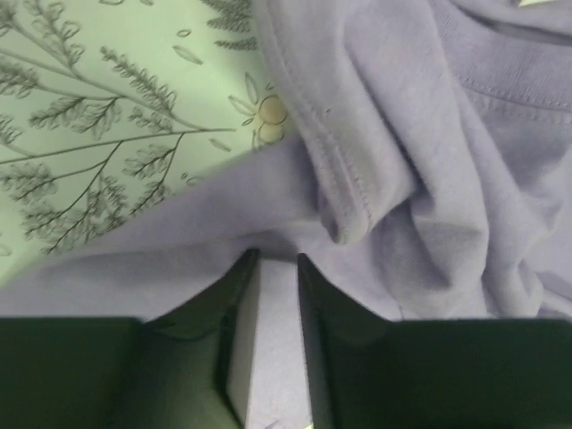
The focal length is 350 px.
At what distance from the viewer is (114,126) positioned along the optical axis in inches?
4.42

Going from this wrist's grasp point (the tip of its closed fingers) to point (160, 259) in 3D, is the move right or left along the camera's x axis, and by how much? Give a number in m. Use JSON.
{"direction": "left", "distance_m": 0.046}

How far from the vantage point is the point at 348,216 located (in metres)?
0.11

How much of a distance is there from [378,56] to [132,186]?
0.294ft

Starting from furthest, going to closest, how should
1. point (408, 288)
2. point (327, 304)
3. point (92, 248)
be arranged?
point (408, 288) > point (92, 248) > point (327, 304)

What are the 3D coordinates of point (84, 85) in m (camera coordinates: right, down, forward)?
(-0.059, -0.040, 0.105)

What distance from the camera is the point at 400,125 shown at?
0.10m

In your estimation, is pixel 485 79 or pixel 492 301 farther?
pixel 492 301

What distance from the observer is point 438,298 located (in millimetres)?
143

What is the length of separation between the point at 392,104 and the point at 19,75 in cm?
10.6

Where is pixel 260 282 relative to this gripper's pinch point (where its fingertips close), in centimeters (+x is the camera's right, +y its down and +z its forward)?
(-0.7, 1.1, 0.8)

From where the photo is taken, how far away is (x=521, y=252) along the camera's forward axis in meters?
0.14

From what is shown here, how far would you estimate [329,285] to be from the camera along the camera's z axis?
0.340ft

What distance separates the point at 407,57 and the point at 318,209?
0.217 feet

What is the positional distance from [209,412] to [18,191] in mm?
98

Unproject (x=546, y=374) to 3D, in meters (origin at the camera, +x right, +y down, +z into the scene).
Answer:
(0.024, 0.014, 0.030)

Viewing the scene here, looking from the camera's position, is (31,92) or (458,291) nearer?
(31,92)

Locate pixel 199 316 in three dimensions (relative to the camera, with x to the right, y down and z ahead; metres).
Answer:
(-0.018, 0.023, 0.080)

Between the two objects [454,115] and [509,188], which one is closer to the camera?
[454,115]

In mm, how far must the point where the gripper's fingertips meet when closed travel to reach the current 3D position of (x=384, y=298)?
74

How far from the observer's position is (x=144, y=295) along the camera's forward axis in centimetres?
14.7

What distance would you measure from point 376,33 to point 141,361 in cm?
9.5

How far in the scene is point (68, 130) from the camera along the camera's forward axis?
10.9 centimetres

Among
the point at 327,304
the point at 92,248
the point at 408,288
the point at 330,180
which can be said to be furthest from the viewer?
the point at 408,288

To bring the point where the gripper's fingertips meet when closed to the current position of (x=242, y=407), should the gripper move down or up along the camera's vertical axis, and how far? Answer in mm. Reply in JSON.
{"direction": "down", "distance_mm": 34}

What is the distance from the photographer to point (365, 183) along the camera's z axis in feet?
0.35
